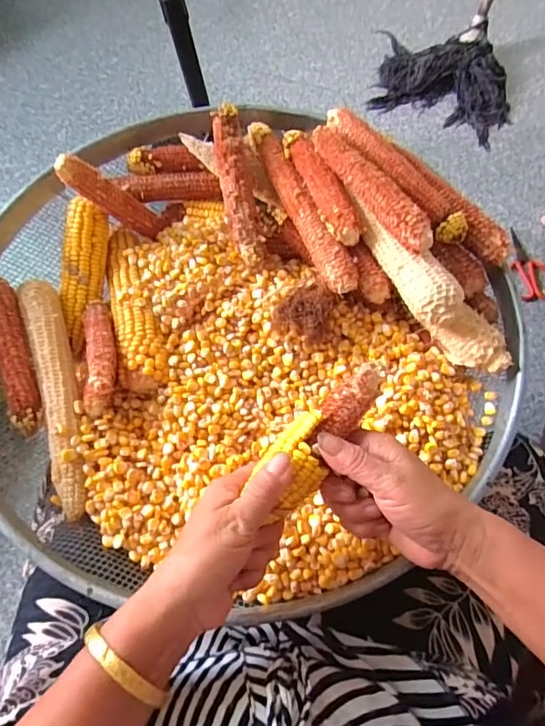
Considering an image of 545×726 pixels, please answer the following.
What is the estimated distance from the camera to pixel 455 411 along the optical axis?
424mm

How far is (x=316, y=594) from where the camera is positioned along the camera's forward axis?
0.37 meters

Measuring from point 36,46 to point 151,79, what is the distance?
37.2 cm

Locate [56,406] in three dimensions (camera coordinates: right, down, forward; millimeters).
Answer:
(-191, 39, 426)

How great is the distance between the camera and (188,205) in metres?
0.54

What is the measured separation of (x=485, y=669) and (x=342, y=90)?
1233 mm

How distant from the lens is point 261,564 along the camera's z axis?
32.6cm

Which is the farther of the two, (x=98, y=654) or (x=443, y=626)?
(x=443, y=626)

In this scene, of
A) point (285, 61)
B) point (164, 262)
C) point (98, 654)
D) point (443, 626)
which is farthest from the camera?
point (285, 61)

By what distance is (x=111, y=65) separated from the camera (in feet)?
4.17

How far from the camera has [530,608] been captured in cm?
28.6

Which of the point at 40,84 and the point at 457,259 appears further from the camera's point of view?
the point at 40,84

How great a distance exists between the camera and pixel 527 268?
94.4 centimetres

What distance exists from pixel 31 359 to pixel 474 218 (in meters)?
0.43

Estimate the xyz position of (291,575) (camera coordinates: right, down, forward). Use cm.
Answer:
(1.4, 16.4, 37.1)

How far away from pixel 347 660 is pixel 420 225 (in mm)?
337

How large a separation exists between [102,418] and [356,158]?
0.33 meters

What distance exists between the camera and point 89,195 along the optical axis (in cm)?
46.8

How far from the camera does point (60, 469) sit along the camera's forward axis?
40.6 cm

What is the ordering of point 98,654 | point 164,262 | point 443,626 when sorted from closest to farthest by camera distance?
point 98,654
point 443,626
point 164,262

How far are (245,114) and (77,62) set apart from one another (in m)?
1.04

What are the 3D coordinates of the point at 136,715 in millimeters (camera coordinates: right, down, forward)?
(-78, 201, 275)

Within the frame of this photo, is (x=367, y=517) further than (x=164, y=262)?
No
